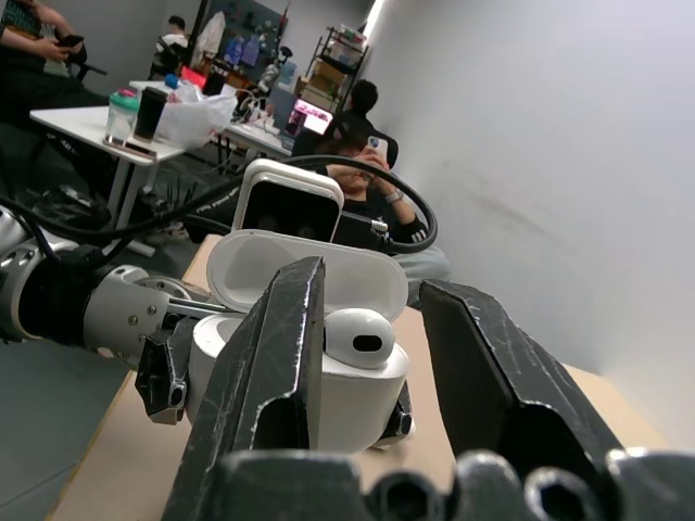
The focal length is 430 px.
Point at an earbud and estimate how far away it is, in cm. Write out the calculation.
Pixel: (361, 339)
Edge pixels: (358, 367), (360, 308)
Size in the image = √((360 - 358)² + (367 - 308)²) = 59 px
True size ≈ 1.8 cm
Distance = focal length × true size / size in the image = 430 × 1.8 / 59 = 13.1 cm
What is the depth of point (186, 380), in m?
0.157
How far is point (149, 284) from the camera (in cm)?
25.7
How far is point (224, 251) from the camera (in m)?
0.149
